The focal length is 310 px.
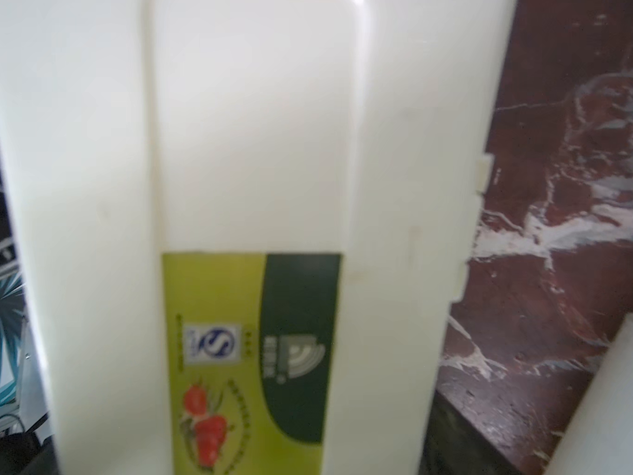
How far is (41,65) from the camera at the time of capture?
0.130 feet

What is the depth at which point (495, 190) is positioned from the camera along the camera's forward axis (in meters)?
0.185

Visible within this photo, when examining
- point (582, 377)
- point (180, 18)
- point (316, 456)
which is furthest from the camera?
point (582, 377)

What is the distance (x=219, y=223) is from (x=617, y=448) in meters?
0.174

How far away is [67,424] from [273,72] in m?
0.072

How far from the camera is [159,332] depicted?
0.055 meters

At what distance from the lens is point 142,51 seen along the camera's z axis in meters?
0.043

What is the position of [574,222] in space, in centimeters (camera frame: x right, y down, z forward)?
(12.2, -0.8, 17.3)

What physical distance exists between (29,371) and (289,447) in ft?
2.535

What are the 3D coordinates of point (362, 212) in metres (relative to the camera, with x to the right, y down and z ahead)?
(0.008, -0.004, 0.056)

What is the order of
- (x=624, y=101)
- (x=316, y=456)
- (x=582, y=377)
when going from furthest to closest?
(x=582, y=377)
(x=624, y=101)
(x=316, y=456)

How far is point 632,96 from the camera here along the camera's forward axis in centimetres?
15.8

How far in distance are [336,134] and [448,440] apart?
6.9 centimetres

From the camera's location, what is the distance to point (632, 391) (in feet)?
0.460

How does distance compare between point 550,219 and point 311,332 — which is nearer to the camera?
point 311,332

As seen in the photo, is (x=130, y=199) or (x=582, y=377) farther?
(x=582, y=377)

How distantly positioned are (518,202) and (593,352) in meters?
0.074

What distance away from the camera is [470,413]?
206 mm

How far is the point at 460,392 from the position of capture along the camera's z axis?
20.6cm

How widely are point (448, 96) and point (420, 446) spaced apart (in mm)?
69

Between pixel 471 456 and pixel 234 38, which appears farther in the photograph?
pixel 471 456

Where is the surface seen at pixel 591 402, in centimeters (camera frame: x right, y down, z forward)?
(11.5, 6.5, 15.8)

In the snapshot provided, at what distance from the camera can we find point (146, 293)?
0.053 meters
